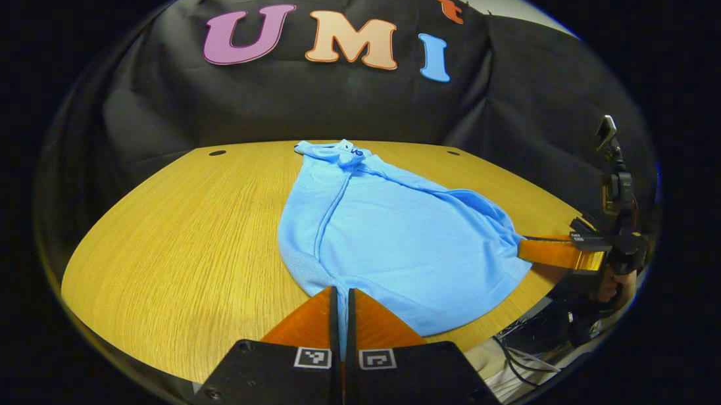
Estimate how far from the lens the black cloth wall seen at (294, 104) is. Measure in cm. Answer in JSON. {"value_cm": 61.0}
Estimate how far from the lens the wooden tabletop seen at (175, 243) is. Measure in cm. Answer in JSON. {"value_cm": 15.9}
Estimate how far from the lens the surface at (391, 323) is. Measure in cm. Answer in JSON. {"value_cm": 9.7}
